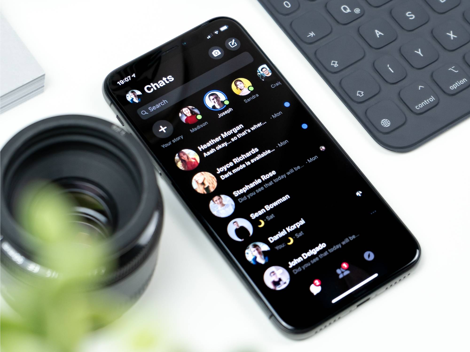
> Figure out the length of the keyboard key at (x=339, y=53). Report lengths in centimeters. Digits only.
2.1
> Let's figure out how wide the smartphone screen is. Report lengths in centimeters. Digits only.
6.7
> need width of the control key at (x=419, y=97)
Report lengths in centimeters. Digits only.
1.5
> If I'm looking through this camera, how far away is the smartphone screen (centimeters)? Digits only.
35.3
